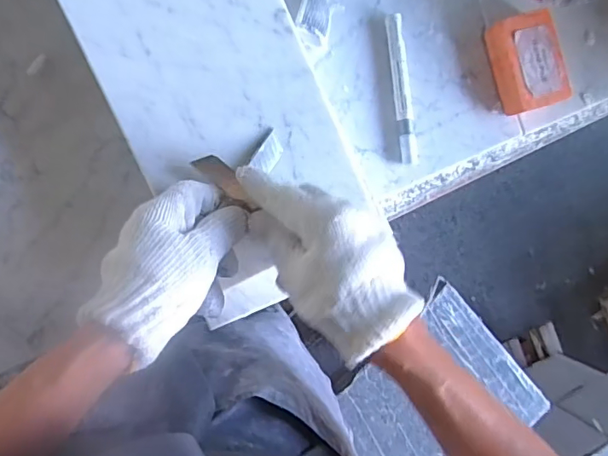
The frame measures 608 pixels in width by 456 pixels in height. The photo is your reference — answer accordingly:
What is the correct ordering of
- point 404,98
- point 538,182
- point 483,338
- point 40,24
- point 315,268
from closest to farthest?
point 315,268 < point 40,24 < point 404,98 < point 483,338 < point 538,182

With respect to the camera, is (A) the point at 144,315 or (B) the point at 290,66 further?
(B) the point at 290,66

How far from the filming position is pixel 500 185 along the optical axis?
1491 mm

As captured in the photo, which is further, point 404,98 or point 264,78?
point 404,98

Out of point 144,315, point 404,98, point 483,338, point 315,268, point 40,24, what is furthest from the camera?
point 483,338

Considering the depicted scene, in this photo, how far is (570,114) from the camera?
0.56 meters

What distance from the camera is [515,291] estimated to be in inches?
57.80

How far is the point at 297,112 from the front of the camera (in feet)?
1.27

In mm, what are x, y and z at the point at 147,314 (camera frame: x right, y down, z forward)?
(-90, 49, 282)

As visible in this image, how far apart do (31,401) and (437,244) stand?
1293mm

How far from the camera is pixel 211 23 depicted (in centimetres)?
37.0

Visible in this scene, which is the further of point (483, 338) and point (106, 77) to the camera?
point (483, 338)

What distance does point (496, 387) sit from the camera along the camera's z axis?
733 millimetres

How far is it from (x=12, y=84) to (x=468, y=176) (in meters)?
0.45

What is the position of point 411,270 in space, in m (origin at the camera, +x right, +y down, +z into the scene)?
(0.302, 0.120, 1.426)

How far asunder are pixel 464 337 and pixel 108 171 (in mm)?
526

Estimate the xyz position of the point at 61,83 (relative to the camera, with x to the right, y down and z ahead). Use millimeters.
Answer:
(-213, -128, 429)

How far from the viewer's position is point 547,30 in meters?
0.50

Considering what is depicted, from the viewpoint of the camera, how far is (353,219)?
1.056ft

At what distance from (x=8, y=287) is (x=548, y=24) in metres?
0.56

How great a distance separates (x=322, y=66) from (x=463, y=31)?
0.16 m

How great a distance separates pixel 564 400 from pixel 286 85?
119.0cm

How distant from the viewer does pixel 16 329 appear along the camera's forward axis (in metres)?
0.43
